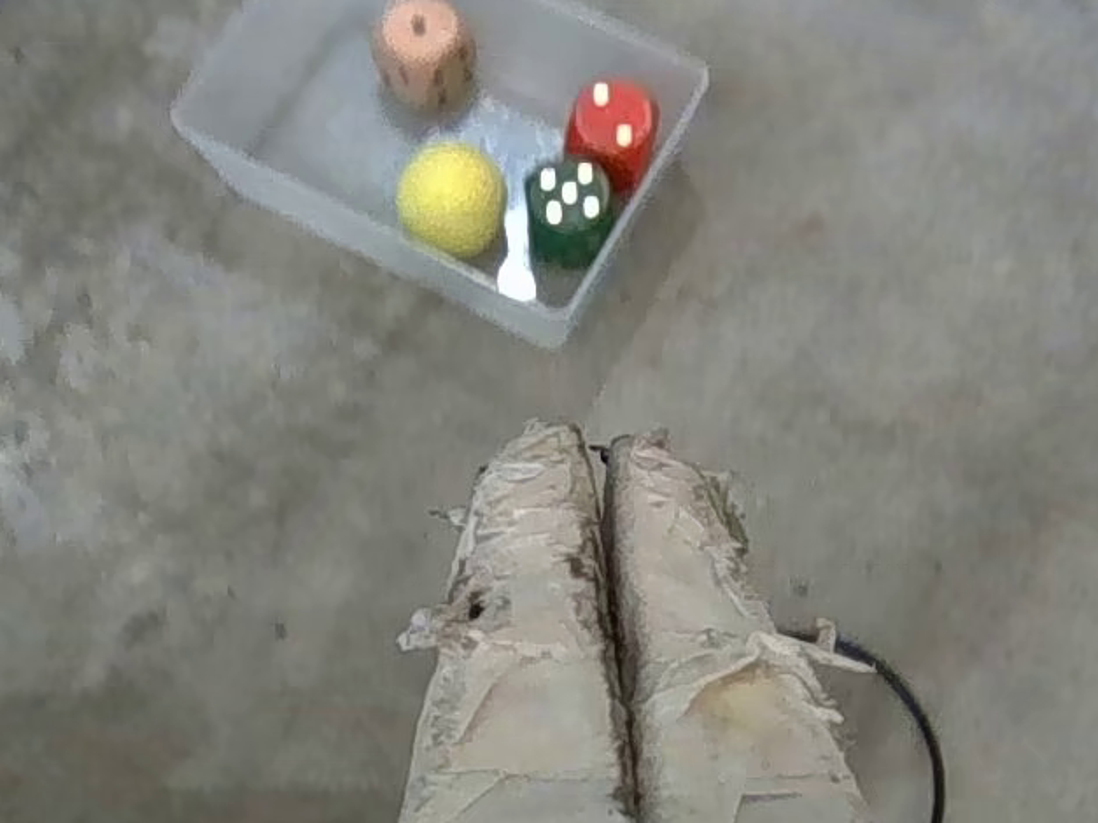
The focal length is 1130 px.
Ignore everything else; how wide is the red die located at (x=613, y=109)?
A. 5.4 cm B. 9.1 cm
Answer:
A
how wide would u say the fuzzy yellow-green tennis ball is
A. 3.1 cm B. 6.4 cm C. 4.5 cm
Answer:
B
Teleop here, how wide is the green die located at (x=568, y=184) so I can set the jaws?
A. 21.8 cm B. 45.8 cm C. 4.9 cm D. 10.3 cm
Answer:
C
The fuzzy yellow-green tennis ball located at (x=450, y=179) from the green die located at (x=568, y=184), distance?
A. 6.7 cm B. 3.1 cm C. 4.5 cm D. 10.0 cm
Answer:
A
